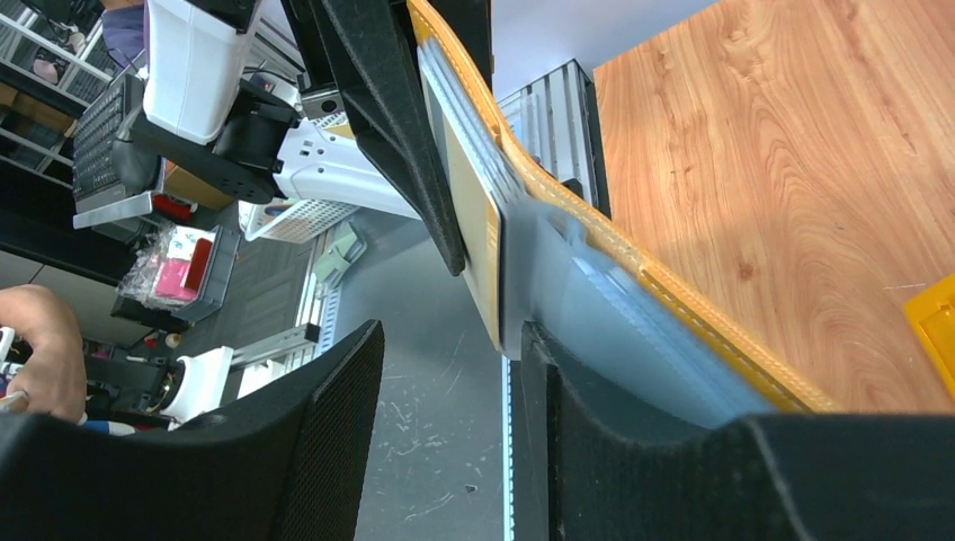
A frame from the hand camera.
depth of the wallet

104 millimetres

The wallet is on the left or the right of the end effector?

right

